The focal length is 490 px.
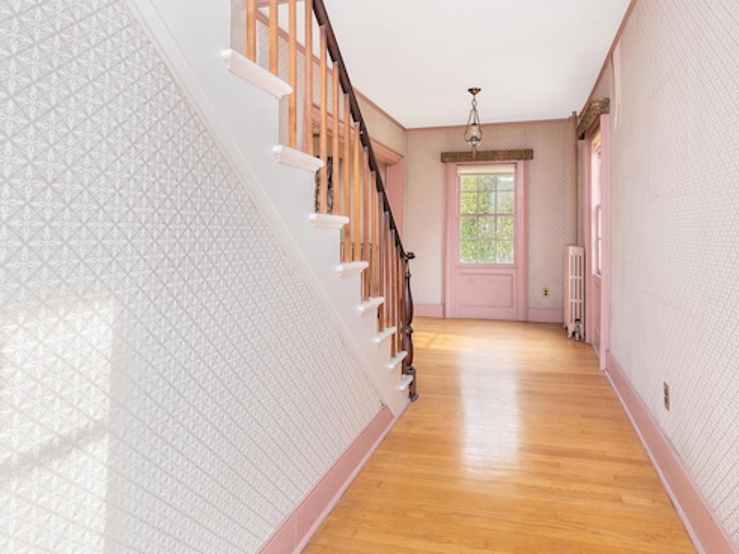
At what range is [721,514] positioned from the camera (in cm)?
145

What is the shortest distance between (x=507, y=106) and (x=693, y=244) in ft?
12.9

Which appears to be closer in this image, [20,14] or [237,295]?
[20,14]

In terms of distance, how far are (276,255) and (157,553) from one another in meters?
0.85

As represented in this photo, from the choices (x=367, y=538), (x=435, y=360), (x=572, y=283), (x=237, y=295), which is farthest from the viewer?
(x=572, y=283)

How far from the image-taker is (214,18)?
1.26 metres

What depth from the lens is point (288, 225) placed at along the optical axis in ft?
5.28

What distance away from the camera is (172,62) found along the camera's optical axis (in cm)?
114

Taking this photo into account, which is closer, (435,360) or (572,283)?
(435,360)

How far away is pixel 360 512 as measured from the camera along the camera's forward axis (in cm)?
189

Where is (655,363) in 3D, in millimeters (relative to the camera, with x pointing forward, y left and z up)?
(2323, -1438, -435)

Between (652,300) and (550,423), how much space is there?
0.90 meters

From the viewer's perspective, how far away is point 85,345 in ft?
3.11

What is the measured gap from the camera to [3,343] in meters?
0.82

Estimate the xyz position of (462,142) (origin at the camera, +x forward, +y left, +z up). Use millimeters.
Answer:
(6262, -1230, 1753)

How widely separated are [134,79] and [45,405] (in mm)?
656

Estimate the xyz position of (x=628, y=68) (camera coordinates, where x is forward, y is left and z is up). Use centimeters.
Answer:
(301, -167, 134)

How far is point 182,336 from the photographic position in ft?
3.90

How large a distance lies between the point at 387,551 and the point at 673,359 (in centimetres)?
145

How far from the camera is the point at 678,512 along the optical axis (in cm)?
176

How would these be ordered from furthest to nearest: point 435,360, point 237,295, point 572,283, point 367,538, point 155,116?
point 572,283
point 435,360
point 367,538
point 237,295
point 155,116

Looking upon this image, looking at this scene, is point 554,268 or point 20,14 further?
point 554,268

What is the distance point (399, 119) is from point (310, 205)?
15.2 ft
